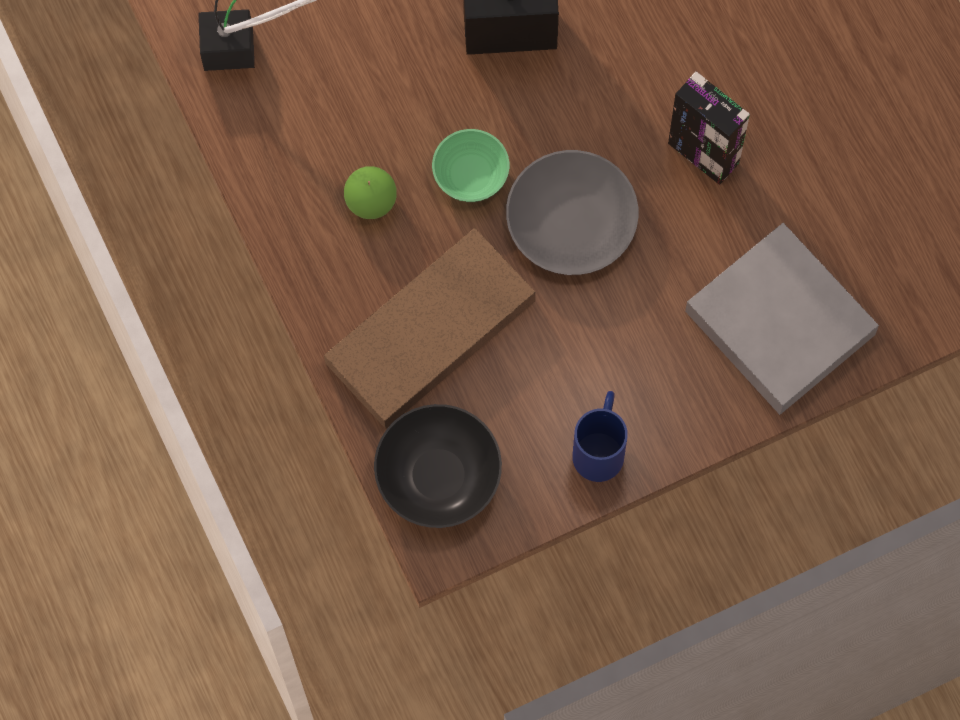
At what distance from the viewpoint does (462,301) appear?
3.90 metres

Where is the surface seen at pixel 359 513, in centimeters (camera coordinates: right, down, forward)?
(-18.6, 23.6, 470.1)

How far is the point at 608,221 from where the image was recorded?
3967 mm

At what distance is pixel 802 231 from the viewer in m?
3.97

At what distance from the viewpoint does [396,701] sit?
461.6 cm

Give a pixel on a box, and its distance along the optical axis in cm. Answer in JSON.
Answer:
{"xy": [781, 318], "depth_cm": 388.7}

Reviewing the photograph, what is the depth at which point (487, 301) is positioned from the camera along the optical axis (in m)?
3.90

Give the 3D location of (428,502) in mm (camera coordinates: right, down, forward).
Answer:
(-65, 180, 3860)

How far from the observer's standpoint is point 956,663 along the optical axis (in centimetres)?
445.2

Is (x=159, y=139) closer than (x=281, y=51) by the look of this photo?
No

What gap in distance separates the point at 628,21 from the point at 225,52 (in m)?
0.54

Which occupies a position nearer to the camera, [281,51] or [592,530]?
[281,51]

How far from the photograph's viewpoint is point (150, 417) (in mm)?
4747

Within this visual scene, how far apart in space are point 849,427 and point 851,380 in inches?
32.97

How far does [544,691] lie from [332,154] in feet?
3.38

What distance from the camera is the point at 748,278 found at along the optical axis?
12.805 feet

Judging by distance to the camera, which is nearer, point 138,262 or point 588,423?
point 588,423

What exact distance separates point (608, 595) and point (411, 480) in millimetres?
867
